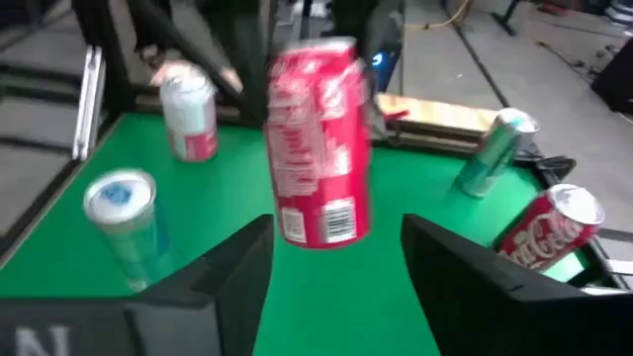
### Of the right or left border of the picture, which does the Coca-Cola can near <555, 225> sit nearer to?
right

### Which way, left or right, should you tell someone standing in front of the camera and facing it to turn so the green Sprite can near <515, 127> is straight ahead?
left

